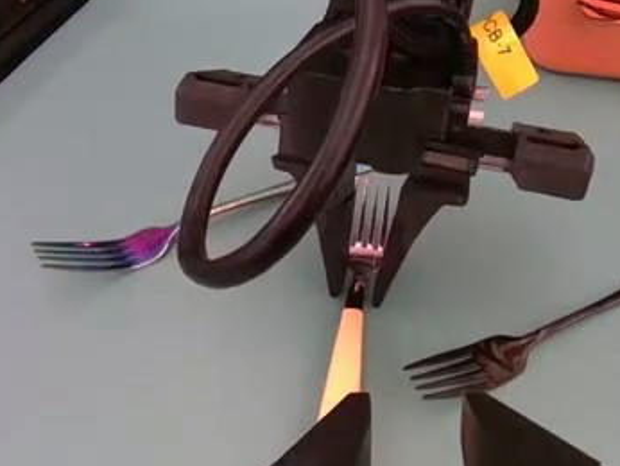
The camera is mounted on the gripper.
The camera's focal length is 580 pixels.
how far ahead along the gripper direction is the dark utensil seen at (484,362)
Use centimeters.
The dark utensil seen at (484,362): 16.0 centimeters.
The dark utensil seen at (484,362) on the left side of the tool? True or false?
false
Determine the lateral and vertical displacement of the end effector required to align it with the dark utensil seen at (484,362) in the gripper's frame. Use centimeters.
Move the gripper 5.0 centimeters to the right and 6.3 centimeters down.
